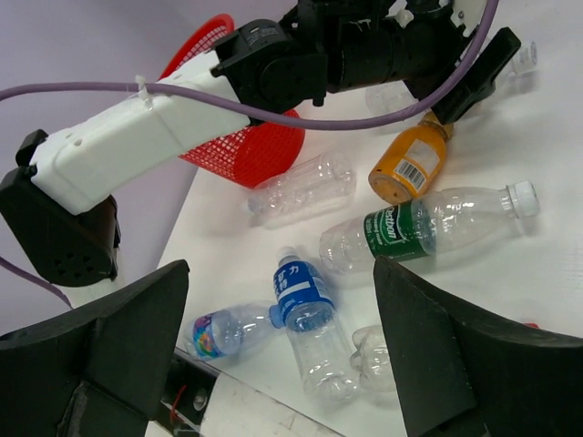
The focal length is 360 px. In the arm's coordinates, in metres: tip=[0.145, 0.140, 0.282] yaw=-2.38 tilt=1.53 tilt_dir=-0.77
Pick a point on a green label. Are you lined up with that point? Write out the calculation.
Green label: at (389, 229)
Going straight down, the gripper lands at: (495, 380)
Gap right in the picture ≈ -0.037 m
Gap up in the picture ≈ 0.142 m
Picture right, in the arm's axes = (cos(yaw), sin(yaw)) = (cos(-2.38), sin(-2.38)) = (-0.724, -0.690)
Picture up, in the arm's axes = (-sin(yaw), cos(yaw)) = (0.690, -0.724)
Move = gap right × picture right + gap up × picture up = -0.037 × (-0.724, -0.690) + 0.142 × (0.690, -0.724) = (0.125, -0.077) m
Target = tip + move = (0.145, 0.140) + (0.125, -0.077) = (0.270, 0.063) m
Distance to move = √(0.125² + (-0.077)²) = 0.147 m
Lined up (within 0.02 m)? 0.147 ≥ 0.02, so no
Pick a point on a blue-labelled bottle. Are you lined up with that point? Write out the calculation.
Blue-labelled bottle: at (316, 336)
Going straight down, the gripper lands at: (495, 380)
Gap right in the picture ≈ -0.174 m
Gap up in the picture ≈ 0.074 m
Picture right, in the arm's axes = (cos(yaw), sin(yaw)) = (cos(-2.38), sin(-2.38)) = (-0.724, -0.690)
Picture up, in the arm's axes = (-sin(yaw), cos(yaw)) = (0.690, -0.724)
Move = gap right × picture right + gap up × picture up = -0.174 × (-0.724, -0.690) + 0.074 × (0.690, -0.724) = (0.177, 0.066) m
Target = tip + move = (0.145, 0.140) + (0.177, 0.066) = (0.322, 0.206) m
Distance to move = √(0.177² + 0.066²) = 0.189 m
Lined up (within 0.02 m)? 0.189 ≥ 0.02, so no
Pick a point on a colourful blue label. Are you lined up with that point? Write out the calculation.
Colourful blue label: at (298, 284)
Going straight down, the gripper lands at: (495, 380)
Gap right in the picture ≈ -0.166 m
Gap up in the picture ≈ 0.125 m
Picture right, in the arm's axes = (cos(yaw), sin(yaw)) = (cos(-2.38), sin(-2.38)) = (-0.724, -0.690)
Picture up, in the arm's axes = (-sin(yaw), cos(yaw)) = (0.690, -0.724)
Move = gap right × picture right + gap up × picture up = -0.166 × (-0.724, -0.690) + 0.125 × (0.690, -0.724) = (0.206, 0.024) m
Target = tip + move = (0.145, 0.140) + (0.206, 0.024) = (0.351, 0.164) m
Distance to move = √(0.206² + 0.024²) = 0.207 m
Lined up (within 0.02 m)? 0.207 ≥ 0.02, so no
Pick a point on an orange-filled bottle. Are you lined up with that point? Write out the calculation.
Orange-filled bottle: at (414, 159)
Going straight down, the gripper lands at: (495, 380)
Gap right in the picture ≈ 0.007 m (measured in the arm's xy plane; from this camera angle, the point appears left of the landing spot)
Gap up in the picture ≈ 0.214 m
Picture right, in the arm's axes = (cos(yaw), sin(yaw)) = (cos(-2.38), sin(-2.38)) = (-0.724, -0.690)
Picture up, in the arm's axes = (-sin(yaw), cos(yaw)) = (0.690, -0.724)
Move = gap right × picture right + gap up × picture up = 0.007 × (-0.724, -0.690) + 0.214 × (0.690, -0.724) = (0.143, -0.160) m
Target = tip + move = (0.145, 0.140) + (0.143, -0.160) = (0.288, -0.020) m
Distance to move = √(0.143² + (-0.160)²) = 0.215 m
Lined up (within 0.02 m)? 0.215 ≥ 0.02, so no
